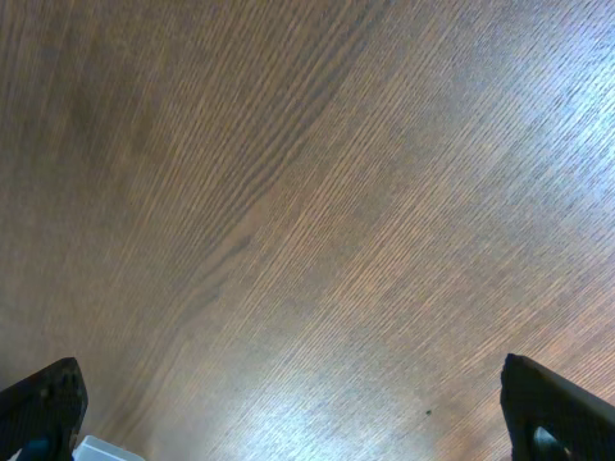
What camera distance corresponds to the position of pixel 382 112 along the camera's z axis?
0.236m

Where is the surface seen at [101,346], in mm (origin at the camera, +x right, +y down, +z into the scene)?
(-167, 94, 328)

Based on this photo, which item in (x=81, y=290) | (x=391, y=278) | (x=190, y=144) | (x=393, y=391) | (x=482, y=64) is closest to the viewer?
(x=482, y=64)

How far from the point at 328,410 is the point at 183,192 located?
0.695 feet

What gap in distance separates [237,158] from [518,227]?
6.97 inches

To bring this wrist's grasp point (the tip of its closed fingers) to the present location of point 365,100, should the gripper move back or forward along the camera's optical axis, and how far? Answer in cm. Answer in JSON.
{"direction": "forward", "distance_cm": 13.8}

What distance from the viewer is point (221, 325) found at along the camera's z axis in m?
0.310

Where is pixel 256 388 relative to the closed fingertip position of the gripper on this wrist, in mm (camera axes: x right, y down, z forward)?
(-36, 94, 241)

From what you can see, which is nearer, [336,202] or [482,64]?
[482,64]

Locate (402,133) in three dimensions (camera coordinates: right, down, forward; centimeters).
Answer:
(5.4, -5.5, 24.0)

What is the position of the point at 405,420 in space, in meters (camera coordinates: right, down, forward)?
(0.079, 0.154, 0.341)

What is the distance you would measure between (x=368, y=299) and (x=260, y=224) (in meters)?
0.091

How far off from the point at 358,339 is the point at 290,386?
72 mm

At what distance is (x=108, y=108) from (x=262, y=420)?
0.895ft

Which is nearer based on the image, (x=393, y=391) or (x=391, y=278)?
(x=391, y=278)

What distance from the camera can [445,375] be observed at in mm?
317

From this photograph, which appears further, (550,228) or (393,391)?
(393,391)

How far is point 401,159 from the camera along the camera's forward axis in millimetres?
247

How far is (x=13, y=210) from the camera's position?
0.277 meters

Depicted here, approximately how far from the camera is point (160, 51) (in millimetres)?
227

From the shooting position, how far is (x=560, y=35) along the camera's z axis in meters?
0.215

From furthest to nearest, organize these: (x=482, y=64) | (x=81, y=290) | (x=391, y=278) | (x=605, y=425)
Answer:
(x=81, y=290) → (x=391, y=278) → (x=482, y=64) → (x=605, y=425)

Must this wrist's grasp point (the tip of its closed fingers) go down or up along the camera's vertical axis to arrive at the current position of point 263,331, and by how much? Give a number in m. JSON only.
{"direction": "down", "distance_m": 0.041}

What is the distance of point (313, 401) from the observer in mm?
338

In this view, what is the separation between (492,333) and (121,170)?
0.901 feet

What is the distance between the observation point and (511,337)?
29.8 centimetres

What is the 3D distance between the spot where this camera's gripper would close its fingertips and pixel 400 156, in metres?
0.180
